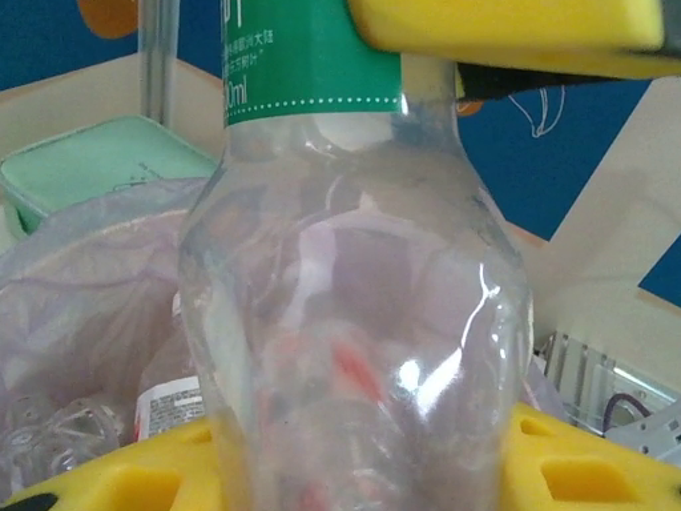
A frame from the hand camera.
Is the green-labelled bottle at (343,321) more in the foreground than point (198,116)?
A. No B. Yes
B
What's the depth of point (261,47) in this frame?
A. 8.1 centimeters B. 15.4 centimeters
A
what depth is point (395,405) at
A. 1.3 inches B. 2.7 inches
B
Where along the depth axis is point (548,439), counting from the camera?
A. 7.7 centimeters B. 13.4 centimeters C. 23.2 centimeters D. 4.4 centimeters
A
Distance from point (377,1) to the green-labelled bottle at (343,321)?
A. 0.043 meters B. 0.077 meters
A
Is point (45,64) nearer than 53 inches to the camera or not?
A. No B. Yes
B
